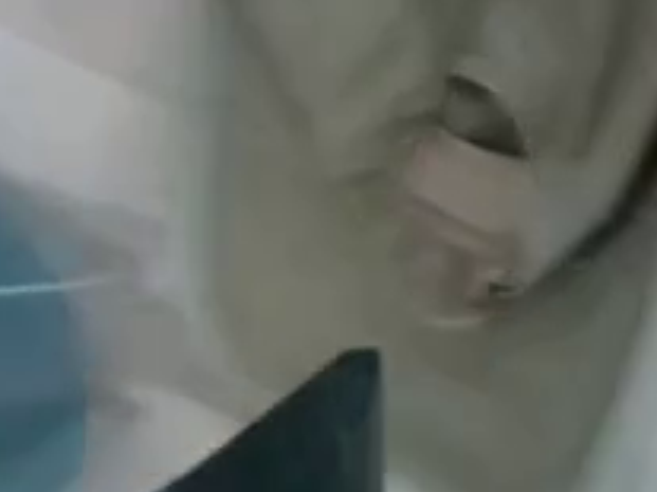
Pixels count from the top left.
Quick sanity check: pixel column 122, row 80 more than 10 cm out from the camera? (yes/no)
yes
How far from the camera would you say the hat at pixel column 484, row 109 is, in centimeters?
28.9 cm
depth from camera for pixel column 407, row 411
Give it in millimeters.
308 mm
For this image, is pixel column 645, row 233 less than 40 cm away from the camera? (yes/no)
yes
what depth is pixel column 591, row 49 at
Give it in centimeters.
27.3 cm
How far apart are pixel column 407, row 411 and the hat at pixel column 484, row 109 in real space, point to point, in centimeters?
9.2 cm
